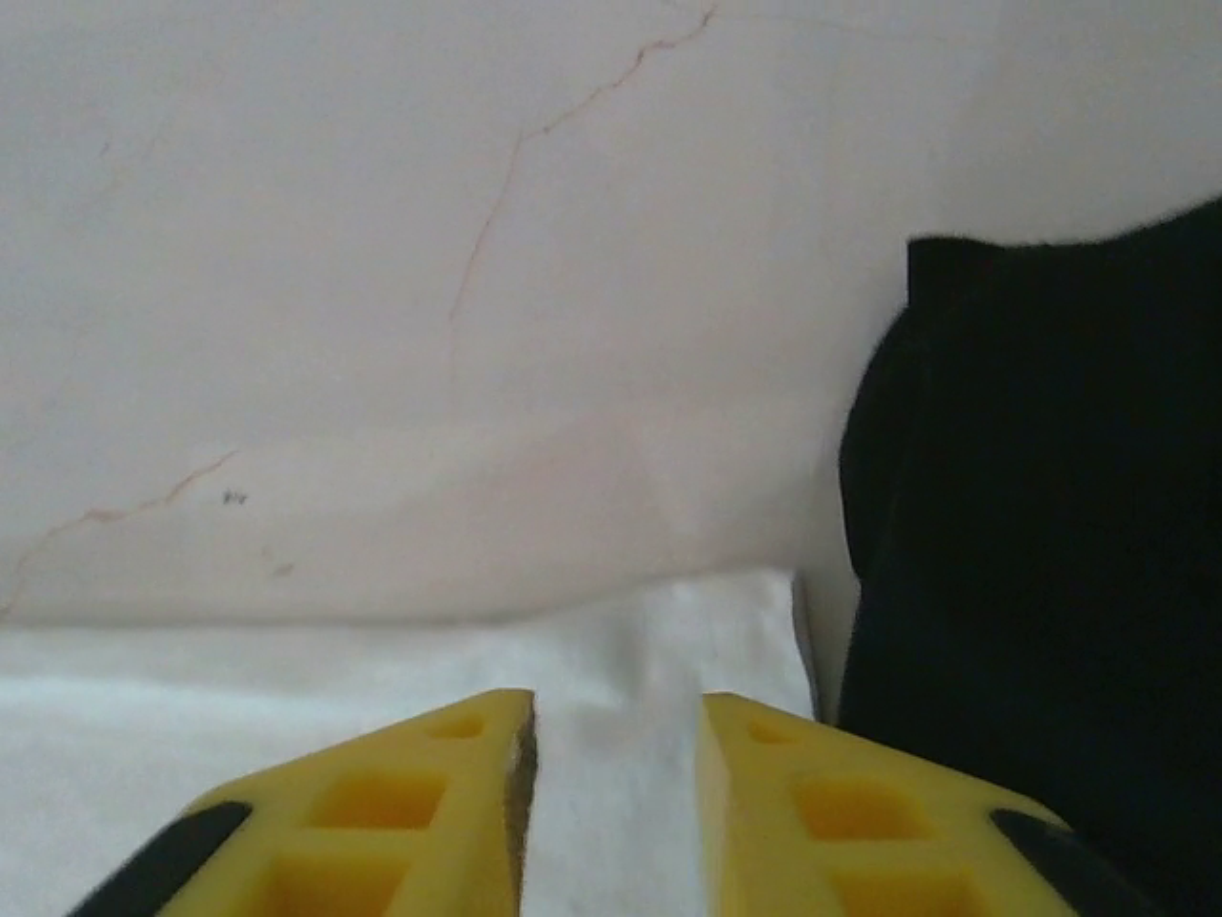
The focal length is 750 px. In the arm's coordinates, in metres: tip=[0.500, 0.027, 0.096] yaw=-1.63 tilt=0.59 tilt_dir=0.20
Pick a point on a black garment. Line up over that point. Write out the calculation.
Black garment: at (1033, 444)
Going straight down, the gripper lands at: (674, 641)
Error right in the image ≈ 0.062 m
Error up in the image ≈ 0.039 m
Image right, in the arm's axes = (cos(yaw), sin(yaw)) = (cos(-1.63), sin(-1.63)) = (-0.059, -0.998)
Image up, in the arm's axes = (-sin(yaw), cos(yaw)) = (0.998, -0.059)
Move = error right * image right + error up * image up = 0.062 * (-0.059, -0.998) + 0.039 * (0.998, -0.059) = (0.035, -0.064) m
Target = tip + move = (0.500, 0.027) + (0.035, -0.064) = (0.535, -0.037) m
Distance to move = sqrt(0.035^2 + (-0.064)^2) = 0.073 m
Lined up to begin with (within 0.02 m)? 0.073 >= 0.02, so no
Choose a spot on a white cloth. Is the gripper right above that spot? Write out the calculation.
White cloth: at (121, 721)
Going straight down, the gripper lands at: (674, 641)
Error right in the image ≈ -0.146 m
Error up in the image ≈ -0.025 m
Image right, in the arm's axes = (cos(yaw), sin(yaw)) = (cos(-1.63), sin(-1.63)) = (-0.059, -0.998)
Image up, in the arm's axes = (-sin(yaw), cos(yaw)) = (0.998, -0.059)
Move = error right * image right + error up * image up = -0.146 * (-0.059, -0.998) + (-0.025) * (0.998, -0.059) = (-0.016, 0.147) m
Target = tip + move = (0.500, 0.027) + (-0.016, 0.147) = (0.484, 0.174) m
Distance to move = sqrt((-0.016)^2 + 0.147^2) = 0.148 m
Lined up (within 0.02 m)? 0.148 >= 0.02, so no
